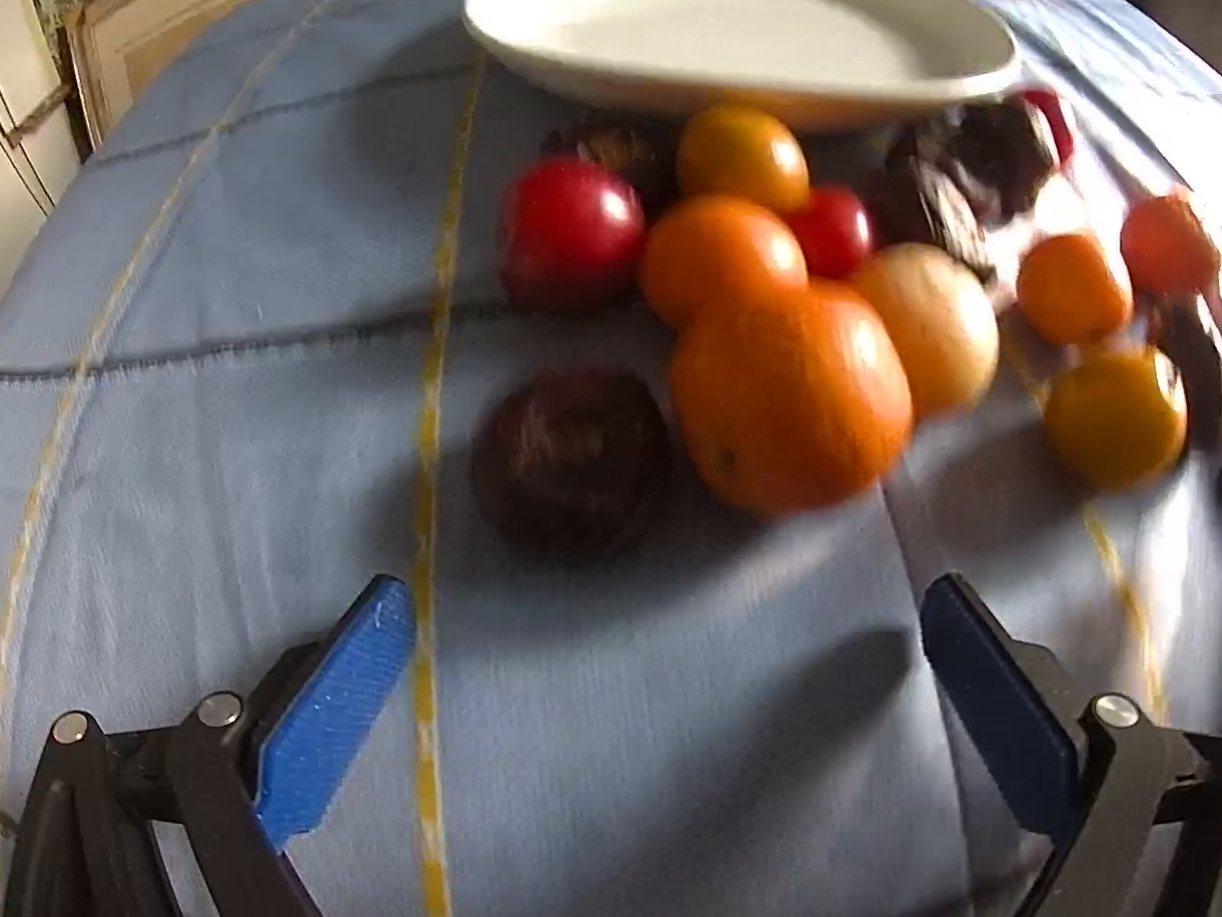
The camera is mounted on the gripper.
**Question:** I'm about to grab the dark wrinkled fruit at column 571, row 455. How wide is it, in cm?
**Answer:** 3.9 cm

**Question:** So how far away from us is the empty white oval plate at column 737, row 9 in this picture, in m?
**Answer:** 0.277 m

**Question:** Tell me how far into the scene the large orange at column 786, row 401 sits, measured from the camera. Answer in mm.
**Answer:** 99 mm

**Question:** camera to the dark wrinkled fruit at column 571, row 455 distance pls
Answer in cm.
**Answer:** 11.5 cm

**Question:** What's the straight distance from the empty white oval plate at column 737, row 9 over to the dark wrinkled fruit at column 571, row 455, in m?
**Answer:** 0.281 m

